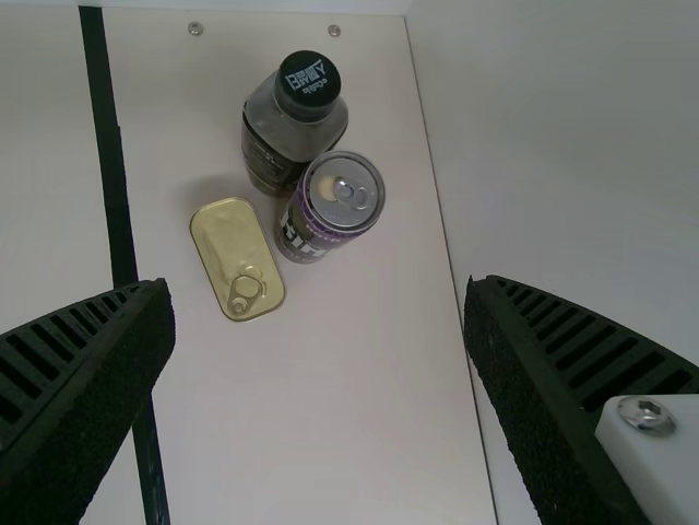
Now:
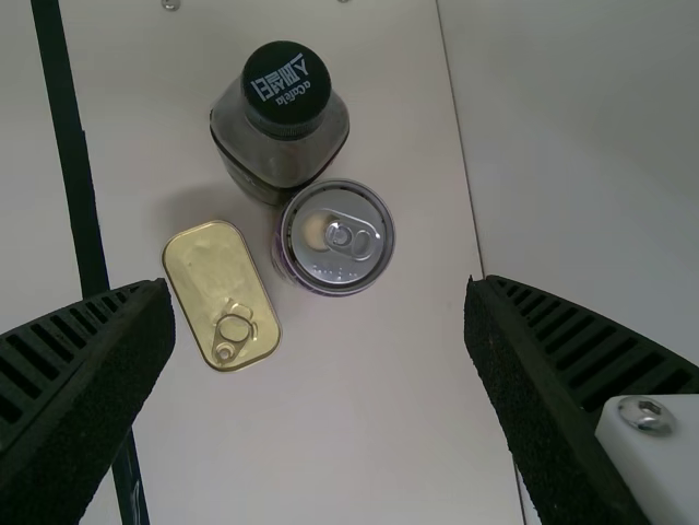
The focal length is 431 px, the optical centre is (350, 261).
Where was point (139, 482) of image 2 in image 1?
[154, 430]
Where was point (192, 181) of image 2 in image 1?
[209, 172]
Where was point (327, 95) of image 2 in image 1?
[338, 89]
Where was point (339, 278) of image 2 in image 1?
[344, 222]
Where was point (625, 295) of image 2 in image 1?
[554, 249]
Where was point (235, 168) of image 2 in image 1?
[259, 149]
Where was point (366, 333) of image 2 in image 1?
[352, 303]
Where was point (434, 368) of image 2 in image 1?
[409, 335]
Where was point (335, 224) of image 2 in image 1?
[342, 182]
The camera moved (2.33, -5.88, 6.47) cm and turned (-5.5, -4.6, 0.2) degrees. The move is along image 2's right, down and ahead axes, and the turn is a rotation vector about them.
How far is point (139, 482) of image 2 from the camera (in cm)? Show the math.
Match in image 1: (154, 430)
Lens distortion: small
Without the rotation = (154, 430) rotated by (5.5, 4.6, -0.2) degrees = (200, 380)
Shift in y = 380 - 482 = -102 px
Pixels from centre = 380 - 261 = 119 px
Depth = (focal length * move down - pixels from centre * move ahead) / shift = (431 * (-5.88) - 119 * 6.47) / (-102) = (-2534.28 - 769.93) / (-102) = -3304.21 / (-102) = 32.4 cm
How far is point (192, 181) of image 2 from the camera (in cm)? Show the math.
Match in image 1: (209, 172)
Lens distortion: small
Without the rotation = (209, 172) rotated by (5.5, 4.6, -0.2) degrees = (243, 131)
Shift in x = 243 - 192 = 51 px
Pixels from centre = 243 - 350 = -107 px
Depth = (focal length * move right - pixels from centre * move ahead) / shift = (431 * 2.33 - (-107) * 6.47) / 51 = (1004.23 - (-692.29)) / 51 = 1696.52 / 51 = 33.3 cm
